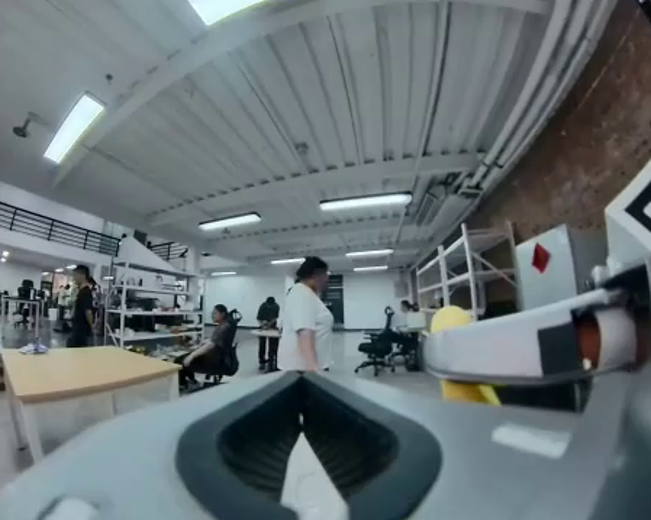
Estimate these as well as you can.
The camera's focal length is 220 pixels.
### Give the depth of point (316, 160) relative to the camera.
It's 230.3 cm away.

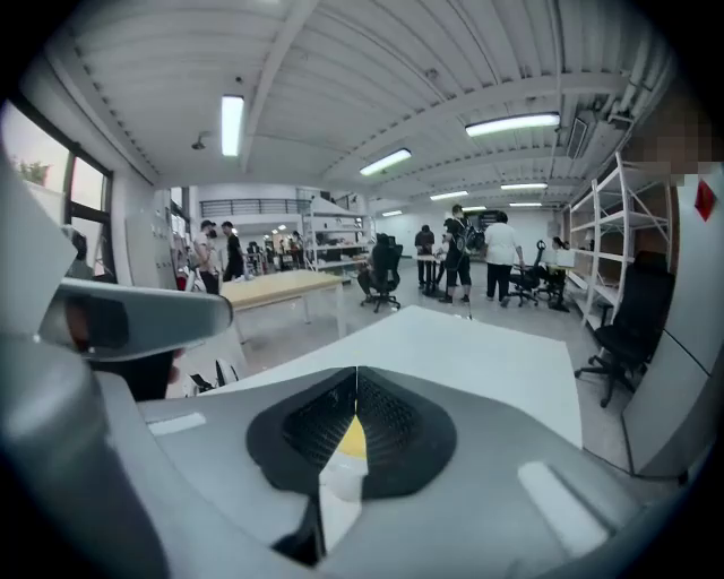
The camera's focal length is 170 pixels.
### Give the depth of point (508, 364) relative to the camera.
It's 30.4 cm away.

